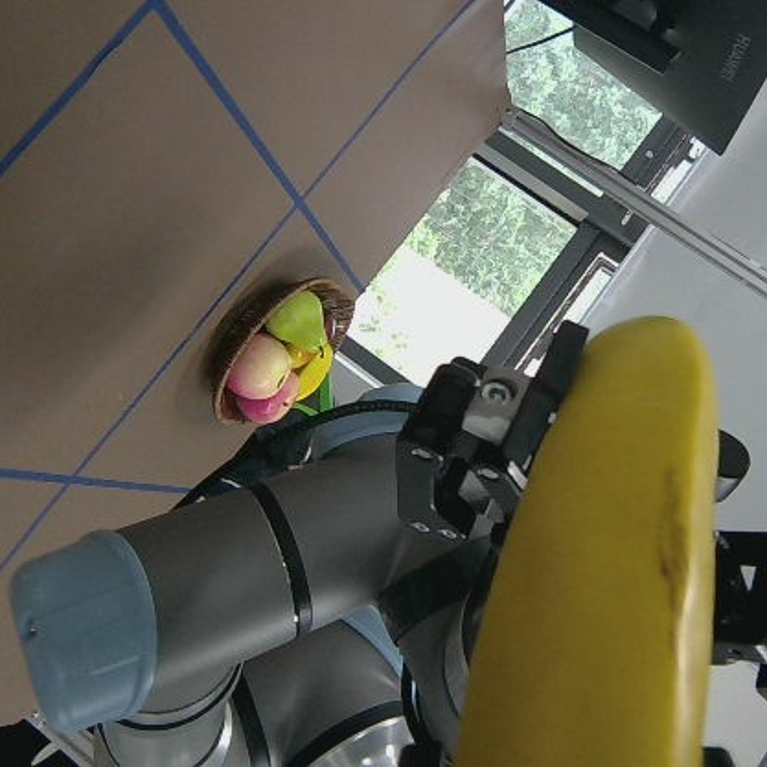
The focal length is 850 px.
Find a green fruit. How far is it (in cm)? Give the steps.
Pixel: (300, 320)
Opposite edges: (282, 303), (321, 342)
Size in the image = √((321 - 282)² + (342 - 303)²) = 55 px
Real size ≈ 7.0 cm
Depth = focal length · real size / size in the image = 850 · 7.0 / 55 = 108.2 cm
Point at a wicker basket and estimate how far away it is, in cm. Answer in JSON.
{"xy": [241, 324], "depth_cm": 104.0}
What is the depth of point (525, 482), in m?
0.207
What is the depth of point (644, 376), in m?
0.208
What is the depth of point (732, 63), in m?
1.177
